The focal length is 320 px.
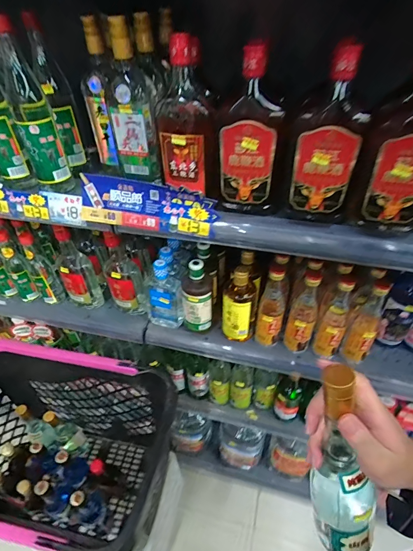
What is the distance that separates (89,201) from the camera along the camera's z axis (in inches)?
22.16

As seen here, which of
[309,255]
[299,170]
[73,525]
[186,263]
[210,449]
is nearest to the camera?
[299,170]

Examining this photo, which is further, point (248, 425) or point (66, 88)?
point (248, 425)

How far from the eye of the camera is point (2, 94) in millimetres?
532

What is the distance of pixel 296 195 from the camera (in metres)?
0.482

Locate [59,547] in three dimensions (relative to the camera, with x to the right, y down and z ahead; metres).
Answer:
(-0.254, 0.468, 0.560)

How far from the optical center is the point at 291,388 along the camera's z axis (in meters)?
0.875

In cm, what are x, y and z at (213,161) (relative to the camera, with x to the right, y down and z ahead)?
(1.0, -17.1, 49.0)

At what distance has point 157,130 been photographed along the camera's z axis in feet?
1.619

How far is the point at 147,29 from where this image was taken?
1.646 ft

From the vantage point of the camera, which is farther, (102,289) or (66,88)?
(102,289)

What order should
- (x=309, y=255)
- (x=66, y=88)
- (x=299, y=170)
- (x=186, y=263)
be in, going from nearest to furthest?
(x=299, y=170) < (x=309, y=255) < (x=66, y=88) < (x=186, y=263)

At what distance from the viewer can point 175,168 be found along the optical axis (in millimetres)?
505

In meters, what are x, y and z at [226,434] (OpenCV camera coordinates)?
(0.078, 0.608, 1.245)

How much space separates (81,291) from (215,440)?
31.83 inches

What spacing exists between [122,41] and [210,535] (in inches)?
55.04

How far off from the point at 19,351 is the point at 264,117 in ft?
2.649

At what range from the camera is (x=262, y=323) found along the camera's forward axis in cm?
69.0

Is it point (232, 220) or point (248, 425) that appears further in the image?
point (248, 425)

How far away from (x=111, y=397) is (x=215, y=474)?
0.550 metres

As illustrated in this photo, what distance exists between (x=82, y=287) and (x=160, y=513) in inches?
34.34

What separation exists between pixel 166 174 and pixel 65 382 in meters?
0.698

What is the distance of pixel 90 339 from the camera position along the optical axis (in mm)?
934
